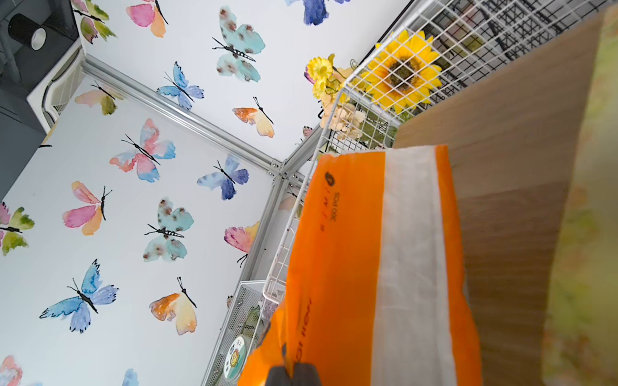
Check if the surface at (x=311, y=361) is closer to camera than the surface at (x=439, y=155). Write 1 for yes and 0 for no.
1

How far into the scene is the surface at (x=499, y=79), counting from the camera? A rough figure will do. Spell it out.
Twenty-two centimetres

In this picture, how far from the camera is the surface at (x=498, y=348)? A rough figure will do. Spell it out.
Fourteen centimetres

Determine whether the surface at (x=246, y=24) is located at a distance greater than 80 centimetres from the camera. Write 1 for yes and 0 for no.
0

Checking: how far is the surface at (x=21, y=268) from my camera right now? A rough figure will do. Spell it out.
Fifty-seven centimetres

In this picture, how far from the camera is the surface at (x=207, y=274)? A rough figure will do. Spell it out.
Seventy-three centimetres

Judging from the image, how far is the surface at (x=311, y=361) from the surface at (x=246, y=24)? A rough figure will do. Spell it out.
Fifty-six centimetres

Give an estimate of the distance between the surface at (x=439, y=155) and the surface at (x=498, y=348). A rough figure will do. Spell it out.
Eight centimetres

